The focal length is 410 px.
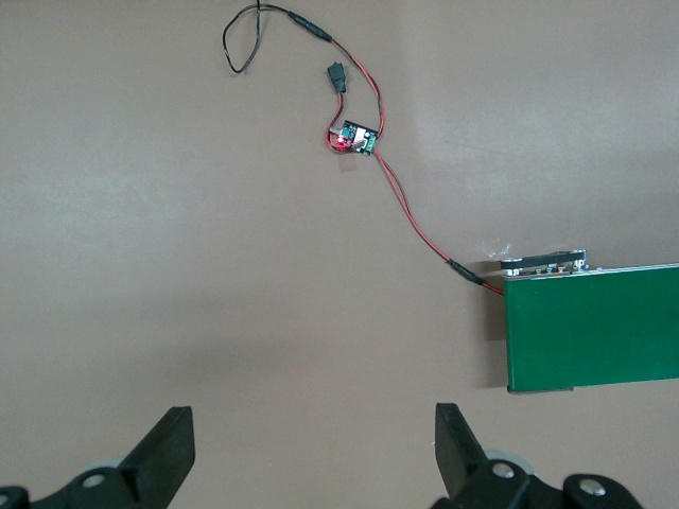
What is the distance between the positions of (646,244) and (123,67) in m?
0.778

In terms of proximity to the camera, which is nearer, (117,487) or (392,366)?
(117,487)

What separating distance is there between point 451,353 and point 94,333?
1.740ft

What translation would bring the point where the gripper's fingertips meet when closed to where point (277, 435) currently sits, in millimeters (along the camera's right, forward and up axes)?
(-89, 457, -205)

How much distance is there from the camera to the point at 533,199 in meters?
0.578

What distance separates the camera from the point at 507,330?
1.758ft

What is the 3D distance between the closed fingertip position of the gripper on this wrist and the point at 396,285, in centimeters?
44.0

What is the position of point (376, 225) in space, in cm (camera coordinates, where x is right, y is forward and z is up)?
(4.7, 58.6, 4.8)

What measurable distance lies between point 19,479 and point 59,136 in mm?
529

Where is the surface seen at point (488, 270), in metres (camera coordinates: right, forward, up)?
(0.209, 0.590, -0.017)

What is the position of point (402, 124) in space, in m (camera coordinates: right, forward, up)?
(0.083, 0.570, 0.187)

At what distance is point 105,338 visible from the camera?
2.000ft

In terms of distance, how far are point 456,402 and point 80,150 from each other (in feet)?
2.159

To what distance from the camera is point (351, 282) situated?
0.595 m

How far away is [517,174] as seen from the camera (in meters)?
0.574

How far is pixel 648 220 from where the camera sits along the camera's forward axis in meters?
0.577

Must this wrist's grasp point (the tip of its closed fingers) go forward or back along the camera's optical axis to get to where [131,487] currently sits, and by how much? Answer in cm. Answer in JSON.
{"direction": "back", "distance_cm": 5.6}

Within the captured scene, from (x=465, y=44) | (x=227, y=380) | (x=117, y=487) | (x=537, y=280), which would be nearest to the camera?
(x=117, y=487)

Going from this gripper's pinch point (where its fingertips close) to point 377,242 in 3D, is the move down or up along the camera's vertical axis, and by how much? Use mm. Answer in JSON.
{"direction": "up", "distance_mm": 86}

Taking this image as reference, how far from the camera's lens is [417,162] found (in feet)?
1.888

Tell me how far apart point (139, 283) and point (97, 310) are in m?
0.077

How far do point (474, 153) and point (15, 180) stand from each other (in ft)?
2.151

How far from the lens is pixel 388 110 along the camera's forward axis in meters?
0.568

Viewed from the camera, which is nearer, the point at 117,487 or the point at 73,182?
the point at 117,487

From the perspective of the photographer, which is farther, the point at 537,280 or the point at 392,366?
the point at 392,366

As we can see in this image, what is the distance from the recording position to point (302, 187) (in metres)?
0.582

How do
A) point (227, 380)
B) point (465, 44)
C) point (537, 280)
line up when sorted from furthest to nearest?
point (227, 380) > point (465, 44) > point (537, 280)
